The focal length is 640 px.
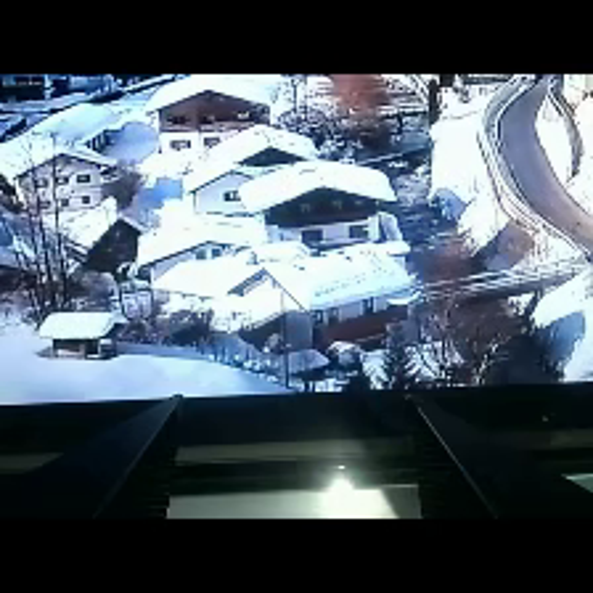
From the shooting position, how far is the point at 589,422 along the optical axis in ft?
1.297

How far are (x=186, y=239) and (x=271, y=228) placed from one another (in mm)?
50

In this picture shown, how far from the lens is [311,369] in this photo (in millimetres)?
389

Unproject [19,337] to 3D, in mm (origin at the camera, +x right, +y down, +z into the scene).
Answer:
(-159, 19, 393)

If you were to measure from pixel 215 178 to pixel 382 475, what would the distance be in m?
0.213

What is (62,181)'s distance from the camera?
370mm

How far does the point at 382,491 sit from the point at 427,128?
8.87 inches

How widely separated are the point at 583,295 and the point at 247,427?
21.9 centimetres

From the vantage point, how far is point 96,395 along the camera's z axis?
0.403 meters

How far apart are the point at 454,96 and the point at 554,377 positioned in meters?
0.179

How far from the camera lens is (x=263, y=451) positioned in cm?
40.9

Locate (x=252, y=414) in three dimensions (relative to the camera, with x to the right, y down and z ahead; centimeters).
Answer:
(-1.5, 6.8, 40.3)

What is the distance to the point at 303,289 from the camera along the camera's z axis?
1.237 feet

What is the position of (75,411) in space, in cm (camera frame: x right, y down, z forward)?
(-12.9, 6.7, 40.7)

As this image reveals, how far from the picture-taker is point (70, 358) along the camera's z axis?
0.396m

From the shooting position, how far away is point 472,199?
1.199 feet

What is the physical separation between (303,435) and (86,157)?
8.45 inches

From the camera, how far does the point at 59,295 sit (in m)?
0.384
